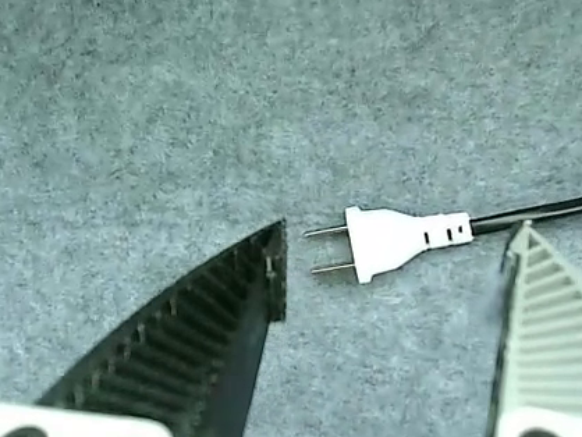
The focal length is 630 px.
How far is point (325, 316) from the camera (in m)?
0.22
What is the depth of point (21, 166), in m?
0.23
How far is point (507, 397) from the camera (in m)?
0.08
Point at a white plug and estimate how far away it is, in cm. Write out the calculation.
Pixel: (387, 237)
Endpoints: (378, 209), (400, 266)
Apparent size = √((400 - 378)² + (266 - 209)²) = 61 px
Actual size ≈ 1.9 cm
Distance from the camera = focal length · actual size / apparent size = 630 · 1.9 / 61 = 19.6 cm
